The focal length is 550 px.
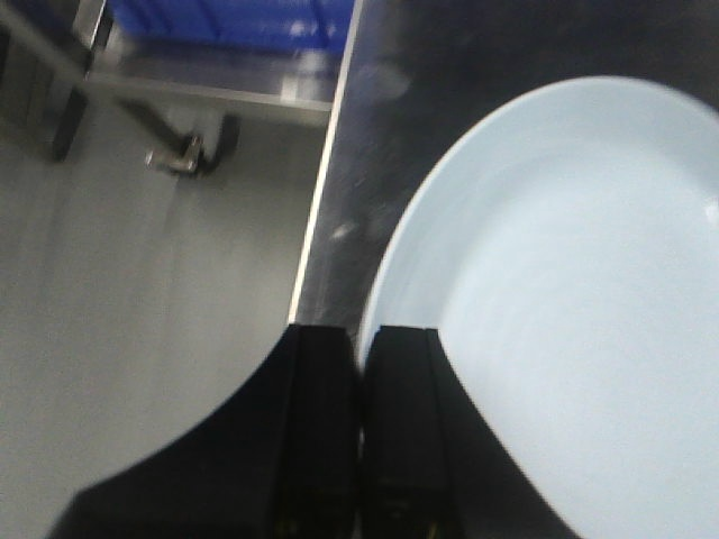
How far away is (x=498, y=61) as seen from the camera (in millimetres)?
244

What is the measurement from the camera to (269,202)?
111.3 centimetres

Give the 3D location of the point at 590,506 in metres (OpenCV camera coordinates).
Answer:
(0.067, 0.073, 0.156)

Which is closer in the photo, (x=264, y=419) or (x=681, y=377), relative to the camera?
(x=264, y=419)

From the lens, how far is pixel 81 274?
1110 mm

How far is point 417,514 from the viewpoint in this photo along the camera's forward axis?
73 millimetres

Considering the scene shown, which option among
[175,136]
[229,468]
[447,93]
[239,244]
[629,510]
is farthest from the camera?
[239,244]

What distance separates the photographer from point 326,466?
7.9cm

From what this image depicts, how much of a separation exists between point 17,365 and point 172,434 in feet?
1.11

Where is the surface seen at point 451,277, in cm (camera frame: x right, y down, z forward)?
(3.1, 1.1, 16.6)

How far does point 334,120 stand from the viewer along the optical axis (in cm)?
24.5

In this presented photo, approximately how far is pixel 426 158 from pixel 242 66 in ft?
1.79

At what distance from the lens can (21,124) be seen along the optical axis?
1040 mm

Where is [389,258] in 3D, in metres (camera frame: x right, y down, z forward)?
(0.011, 0.004, 0.148)

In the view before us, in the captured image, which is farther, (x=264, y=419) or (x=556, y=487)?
(x=556, y=487)

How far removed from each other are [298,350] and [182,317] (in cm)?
101.8

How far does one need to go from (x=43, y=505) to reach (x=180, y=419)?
11.01 inches

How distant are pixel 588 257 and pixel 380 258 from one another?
3.26 inches

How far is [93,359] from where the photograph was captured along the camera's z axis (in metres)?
1.06

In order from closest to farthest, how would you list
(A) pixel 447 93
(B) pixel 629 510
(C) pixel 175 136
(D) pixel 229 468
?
(D) pixel 229 468 < (B) pixel 629 510 < (A) pixel 447 93 < (C) pixel 175 136

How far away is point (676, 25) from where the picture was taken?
0.789 feet

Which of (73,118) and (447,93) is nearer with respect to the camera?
(447,93)

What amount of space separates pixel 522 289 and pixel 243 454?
11.7cm
